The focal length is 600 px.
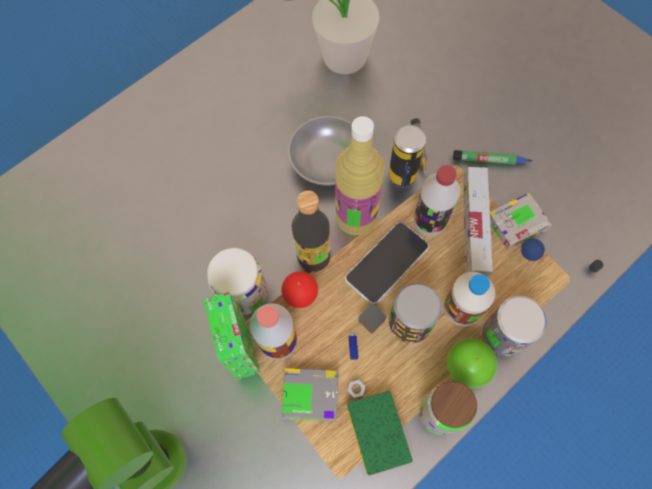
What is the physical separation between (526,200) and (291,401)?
1.783 ft

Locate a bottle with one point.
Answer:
(437, 201)

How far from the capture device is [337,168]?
0.912m

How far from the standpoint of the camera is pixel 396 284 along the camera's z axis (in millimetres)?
1045

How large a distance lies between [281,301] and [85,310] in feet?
1.122

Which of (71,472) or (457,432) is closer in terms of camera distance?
(71,472)

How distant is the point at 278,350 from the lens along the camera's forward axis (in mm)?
933

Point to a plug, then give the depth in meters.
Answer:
[353,346], 1.000 meters

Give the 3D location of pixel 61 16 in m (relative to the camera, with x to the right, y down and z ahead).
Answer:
(-0.970, -0.835, 2.189)

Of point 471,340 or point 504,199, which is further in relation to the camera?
point 504,199

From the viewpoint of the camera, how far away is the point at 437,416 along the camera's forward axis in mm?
839

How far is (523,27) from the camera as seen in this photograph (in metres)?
1.244

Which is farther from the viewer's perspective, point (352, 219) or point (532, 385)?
point (532, 385)

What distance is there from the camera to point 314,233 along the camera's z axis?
912mm

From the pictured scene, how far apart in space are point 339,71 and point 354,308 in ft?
1.607

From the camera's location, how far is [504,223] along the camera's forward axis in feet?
3.459

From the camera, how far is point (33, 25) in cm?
217.6

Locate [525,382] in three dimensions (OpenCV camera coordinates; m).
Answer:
(0.560, 0.389, 1.679)

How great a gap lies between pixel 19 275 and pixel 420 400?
0.735 metres
